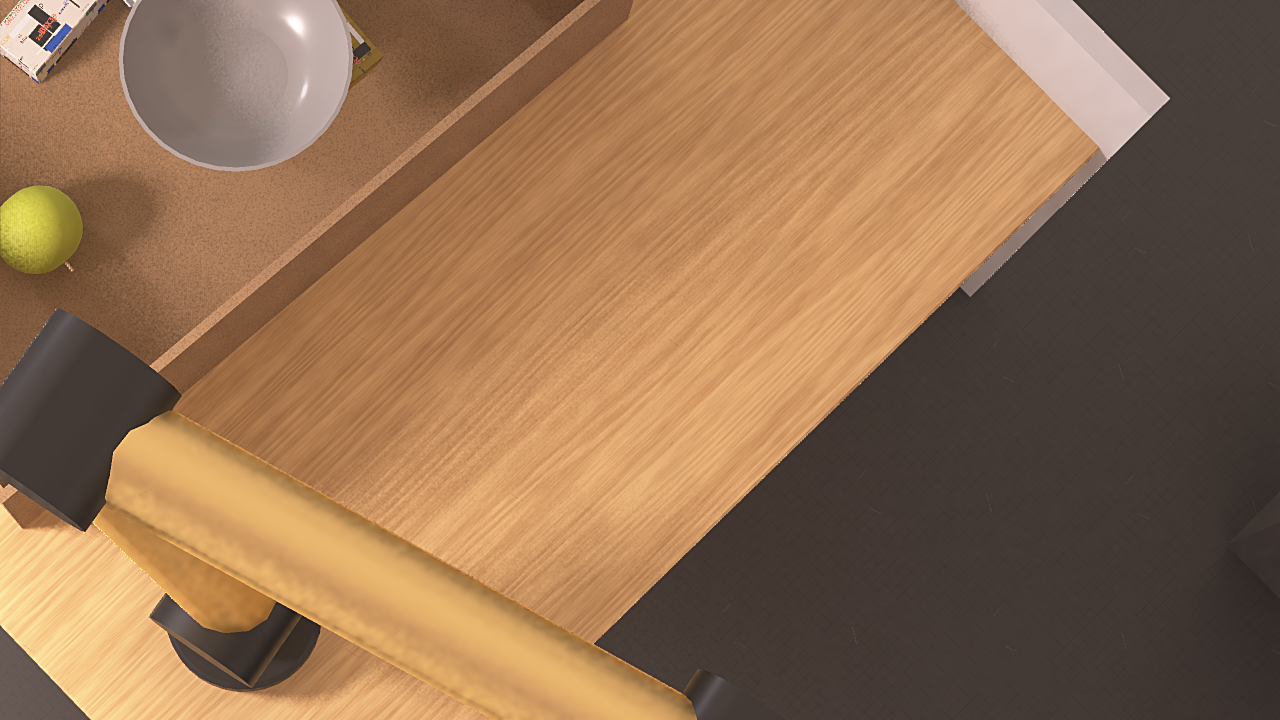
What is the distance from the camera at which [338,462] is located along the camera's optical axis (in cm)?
277.0

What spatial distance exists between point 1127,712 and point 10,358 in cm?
119.1

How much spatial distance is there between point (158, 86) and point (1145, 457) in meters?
1.19

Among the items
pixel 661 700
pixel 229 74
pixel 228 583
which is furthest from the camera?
pixel 229 74

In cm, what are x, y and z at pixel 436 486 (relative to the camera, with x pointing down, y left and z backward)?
(9.5, 15.3, -277.3)

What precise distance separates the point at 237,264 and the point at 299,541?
0.71 meters

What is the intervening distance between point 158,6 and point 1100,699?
123.1 centimetres

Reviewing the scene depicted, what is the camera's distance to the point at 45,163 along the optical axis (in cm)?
278.3

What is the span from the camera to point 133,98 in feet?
8.67

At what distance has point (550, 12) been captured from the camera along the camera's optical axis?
2832 millimetres

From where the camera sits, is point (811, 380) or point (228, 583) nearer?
point (228, 583)

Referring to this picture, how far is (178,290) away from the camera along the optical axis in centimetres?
277.7

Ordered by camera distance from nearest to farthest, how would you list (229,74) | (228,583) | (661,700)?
(661,700) < (228,583) < (229,74)

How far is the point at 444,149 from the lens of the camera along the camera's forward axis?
2.71 meters

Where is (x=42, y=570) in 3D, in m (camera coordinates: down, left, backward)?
(0.156, 0.443, -2.740)

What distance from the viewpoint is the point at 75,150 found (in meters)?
2.79

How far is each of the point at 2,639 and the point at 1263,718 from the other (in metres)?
1.17

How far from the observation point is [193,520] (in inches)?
82.58

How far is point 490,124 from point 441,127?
0.14 meters

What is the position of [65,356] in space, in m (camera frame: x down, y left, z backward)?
(-0.002, 0.322, -2.075)

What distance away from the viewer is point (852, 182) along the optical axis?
2834 millimetres
